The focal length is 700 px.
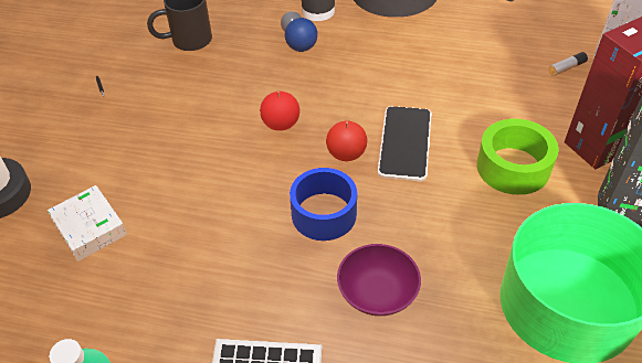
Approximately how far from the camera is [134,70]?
3.953 ft

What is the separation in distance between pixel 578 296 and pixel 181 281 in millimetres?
507

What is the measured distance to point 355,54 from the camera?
47.92 inches

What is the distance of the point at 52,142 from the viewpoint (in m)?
1.095

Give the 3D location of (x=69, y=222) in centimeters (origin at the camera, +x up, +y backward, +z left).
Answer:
(-5.6, -95.6, 34.8)

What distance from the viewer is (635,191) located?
0.900 m

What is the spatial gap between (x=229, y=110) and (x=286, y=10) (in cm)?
27.7

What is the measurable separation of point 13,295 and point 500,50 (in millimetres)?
857

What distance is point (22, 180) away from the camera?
3.284 ft

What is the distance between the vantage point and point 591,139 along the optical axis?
1.017 meters

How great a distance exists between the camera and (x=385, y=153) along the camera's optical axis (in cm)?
105.4

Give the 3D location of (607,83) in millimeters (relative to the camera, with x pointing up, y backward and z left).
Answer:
(129, -948, -374)

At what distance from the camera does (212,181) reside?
1.036 meters
